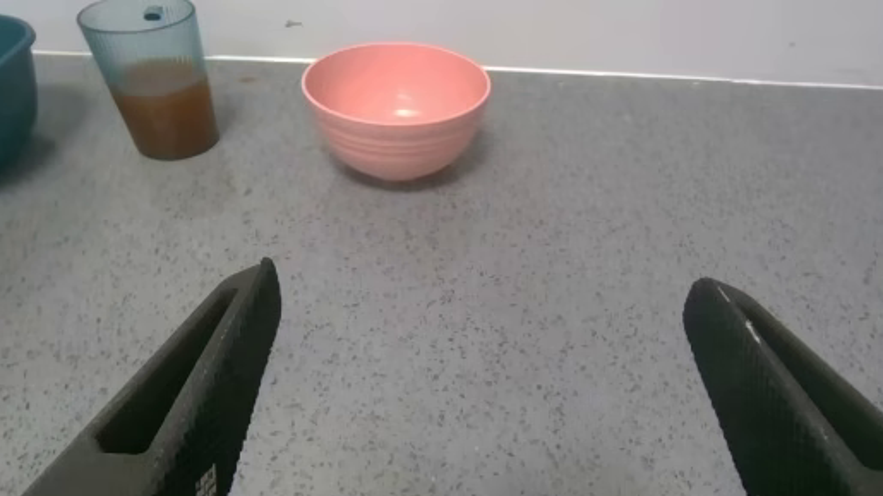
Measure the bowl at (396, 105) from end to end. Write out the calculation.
True span ≈ 12.3 cm
Edges: (314, 112), (482, 112)
Apparent span = 482 - 314 = 168 px
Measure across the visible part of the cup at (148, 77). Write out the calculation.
True span ≈ 7.6 cm
Edges: (106, 86), (206, 67)
Apparent span = √((206 - 106)² + (86 - 67)²) = 102 px
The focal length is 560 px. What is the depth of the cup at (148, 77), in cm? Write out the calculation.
Distance from the camera = focal length × true span / apparent span = 560 × 7.6 / 102 = 41.7 cm
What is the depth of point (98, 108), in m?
0.54
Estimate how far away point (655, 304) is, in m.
0.37
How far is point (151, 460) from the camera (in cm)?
7.5
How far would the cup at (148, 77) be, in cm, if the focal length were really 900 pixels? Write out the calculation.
Distance from the camera = focal length × true span / apparent span = 900 × 7.6 / 102 = 67.1 cm
